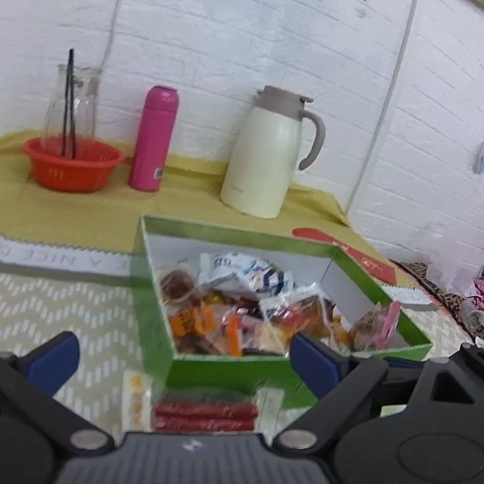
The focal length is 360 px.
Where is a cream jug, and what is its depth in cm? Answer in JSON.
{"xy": [268, 154], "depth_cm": 64.9}
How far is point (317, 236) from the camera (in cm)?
68.6
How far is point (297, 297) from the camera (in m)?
0.324
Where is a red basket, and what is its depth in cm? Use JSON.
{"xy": [72, 163], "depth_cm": 51.0}
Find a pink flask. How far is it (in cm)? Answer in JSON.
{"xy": [153, 139], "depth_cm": 62.1}
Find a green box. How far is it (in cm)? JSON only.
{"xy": [232, 369], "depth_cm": 22.5}
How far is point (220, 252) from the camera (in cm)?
42.6
